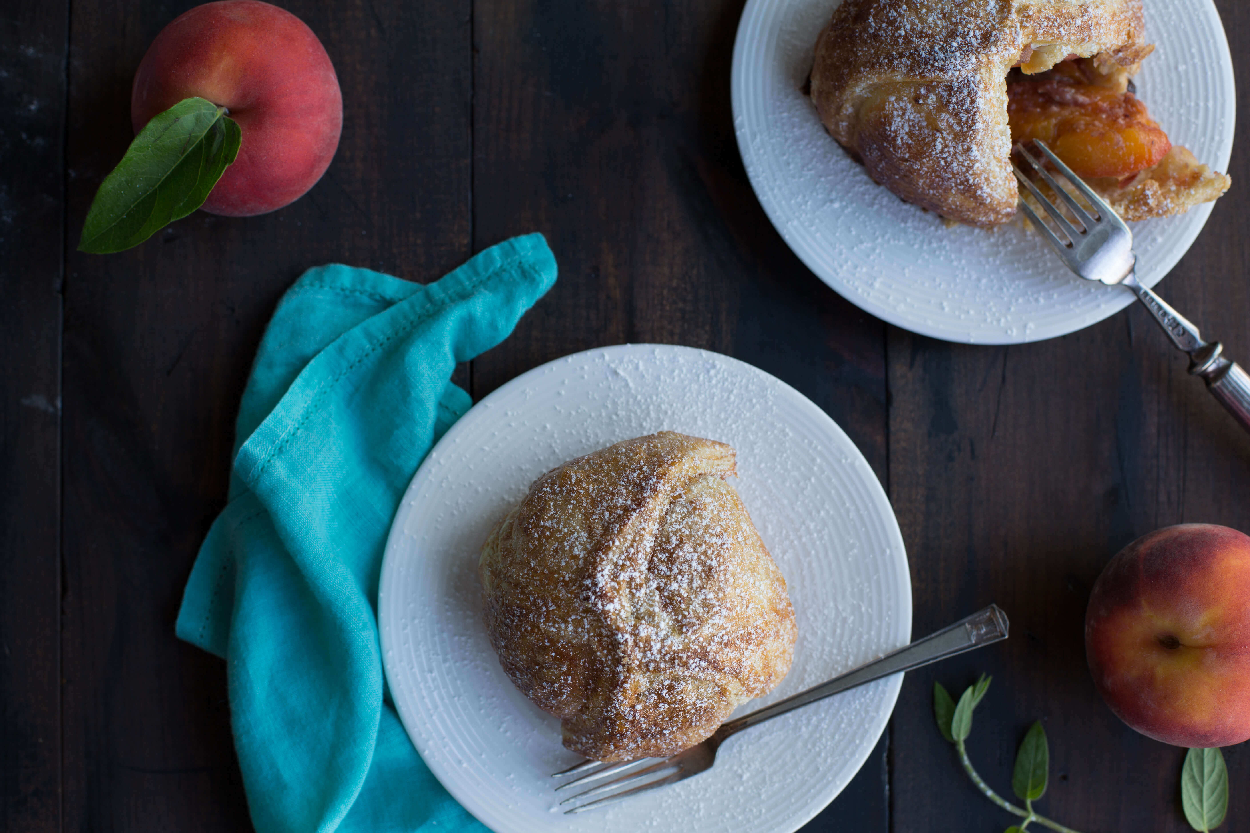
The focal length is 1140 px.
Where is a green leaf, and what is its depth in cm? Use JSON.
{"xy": [161, 175], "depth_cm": 38.4}
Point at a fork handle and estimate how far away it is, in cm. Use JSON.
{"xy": [888, 665], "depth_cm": 41.4}
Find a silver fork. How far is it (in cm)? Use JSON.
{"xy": [705, 751], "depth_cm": 41.8}
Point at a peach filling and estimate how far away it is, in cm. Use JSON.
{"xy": [1085, 121], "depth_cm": 41.6}
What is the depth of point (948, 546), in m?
0.451
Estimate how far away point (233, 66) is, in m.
0.389
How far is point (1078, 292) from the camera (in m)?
0.430
